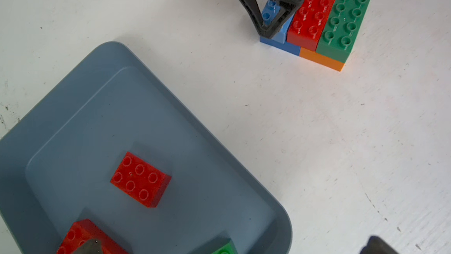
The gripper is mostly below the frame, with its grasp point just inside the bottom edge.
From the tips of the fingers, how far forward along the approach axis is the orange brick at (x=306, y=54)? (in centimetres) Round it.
Estimated 21 centimetres.
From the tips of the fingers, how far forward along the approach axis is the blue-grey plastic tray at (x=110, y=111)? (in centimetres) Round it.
Estimated 21 centimetres.
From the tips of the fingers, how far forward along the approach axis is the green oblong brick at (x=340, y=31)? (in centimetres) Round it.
Estimated 20 centimetres.
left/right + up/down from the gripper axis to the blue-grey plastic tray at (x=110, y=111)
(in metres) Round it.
It's 0.14 metres to the left and 0.06 metres down.
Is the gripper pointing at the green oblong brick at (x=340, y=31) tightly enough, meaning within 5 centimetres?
No
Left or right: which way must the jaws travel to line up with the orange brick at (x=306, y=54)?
Right, that's it.
